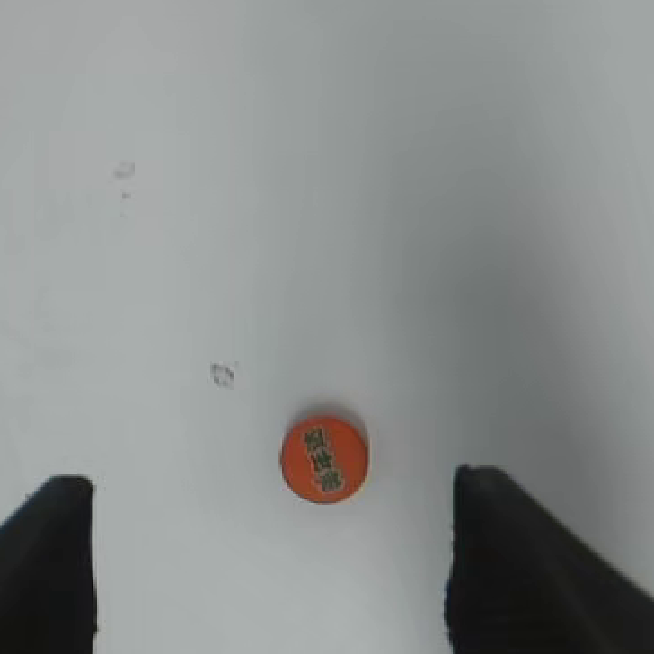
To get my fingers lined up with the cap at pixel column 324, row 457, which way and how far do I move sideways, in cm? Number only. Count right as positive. 1.8
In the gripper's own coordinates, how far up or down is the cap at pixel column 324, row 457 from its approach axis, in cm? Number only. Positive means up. -6.9
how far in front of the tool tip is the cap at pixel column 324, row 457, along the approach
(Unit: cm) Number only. 13.7
